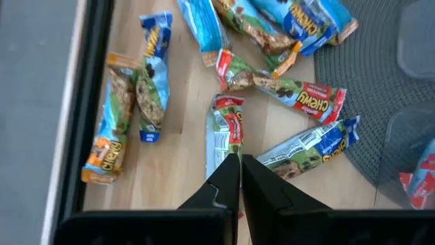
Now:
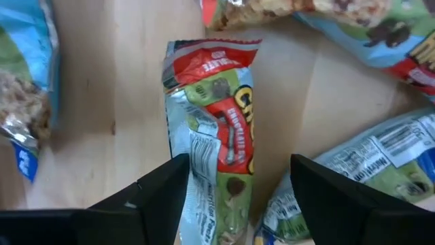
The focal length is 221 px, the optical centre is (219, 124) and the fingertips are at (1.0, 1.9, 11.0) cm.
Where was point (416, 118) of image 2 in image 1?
[314, 129]
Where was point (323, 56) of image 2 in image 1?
[271, 103]
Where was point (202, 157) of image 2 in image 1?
[222, 141]
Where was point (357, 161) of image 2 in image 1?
[290, 148]
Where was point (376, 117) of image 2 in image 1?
[301, 130]
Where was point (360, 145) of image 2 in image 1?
[292, 142]
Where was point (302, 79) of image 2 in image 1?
[263, 113]
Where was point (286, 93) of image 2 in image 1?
[257, 118]
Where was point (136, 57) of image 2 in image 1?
[194, 101]
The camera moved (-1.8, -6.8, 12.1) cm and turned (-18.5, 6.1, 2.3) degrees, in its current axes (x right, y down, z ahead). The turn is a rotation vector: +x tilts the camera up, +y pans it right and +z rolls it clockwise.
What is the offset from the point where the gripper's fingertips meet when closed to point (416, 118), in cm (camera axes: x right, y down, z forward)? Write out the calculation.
Same point in image 1: (314, 129)
Lens distortion: small
With the camera's turn undone = (314, 129) rotated by (18.5, -6.1, -2.3) degrees = (290, 53)
Disparity in x = 290 - 416 = -126 px
Pixels from centre = 290 - 219 = 71 px
Depth = (focal length * move right - pixels from centre * move ahead) / disparity = (221 * (-1.8) - 71 * 12.1) / (-126) = (-397.8 - 859.1) / (-126) = -1256.9 / (-126) = 10.0 cm
Right of the camera = (x - centre x) * depth / focal length = (416 - 219) * 10.0 / 221 = 8.9 cm
Down from the camera = (y - centre y) * depth / focal length = (118 - 124) * 10.0 / 221 = -0.3 cm
Offset = (right, down, depth) - fingertips = (8.9, -0.3, 10.0) - (1.0, 1.9, 11.0) = (7.9, -2.2, -1.0) cm
Would closing now pinch that exact spot? no
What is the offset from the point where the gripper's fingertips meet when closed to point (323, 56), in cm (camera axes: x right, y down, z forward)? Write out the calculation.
Same point in image 1: (271, 103)
Lens distortion: small
With the camera's turn undone = (271, 103) rotated by (18.5, -6.1, -2.3) degrees = (248, 25)
Disparity in x = 248 - 323 = -75 px
Pixels from centre = 248 - 219 = 29 px
Depth = (focal length * move right - pixels from centre * move ahead) / disparity = (221 * (-1.8) - 29 * 12.1) / (-75) = (-397.8 - 350.9) / (-75) = -748.7 / (-75) = 10.0 cm
Right of the camera = (x - centre x) * depth / focal length = (323 - 219) * 10.0 / 221 = 4.7 cm
Down from the camera = (y - centre y) * depth / focal length = (56 - 124) * 10.0 / 221 = -3.1 cm
Offset = (right, down, depth) - fingertips = (4.7, -3.1, 10.0) - (1.0, 1.9, 11.0) = (3.7, -5.0, -1.0) cm
Would closing now pinch that exact spot? no
